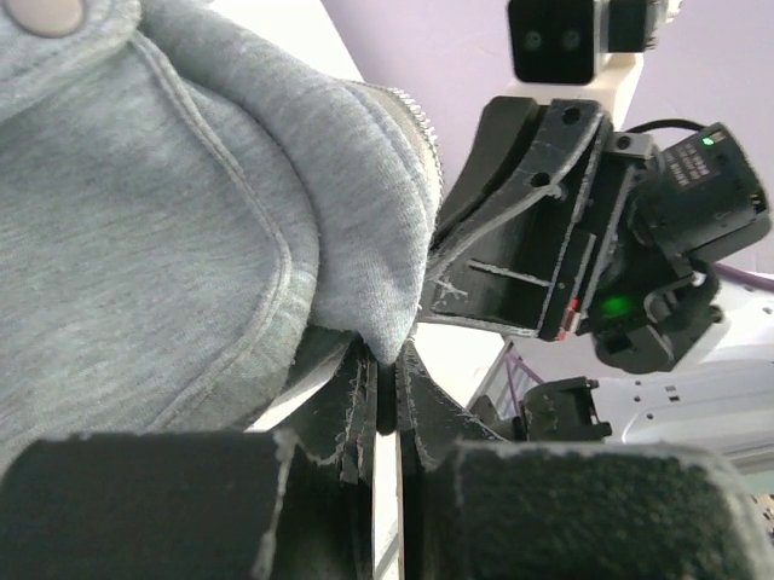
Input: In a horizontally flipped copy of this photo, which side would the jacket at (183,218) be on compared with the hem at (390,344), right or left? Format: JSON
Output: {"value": "right"}
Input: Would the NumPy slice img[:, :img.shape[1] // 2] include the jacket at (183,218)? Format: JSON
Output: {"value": "yes"}
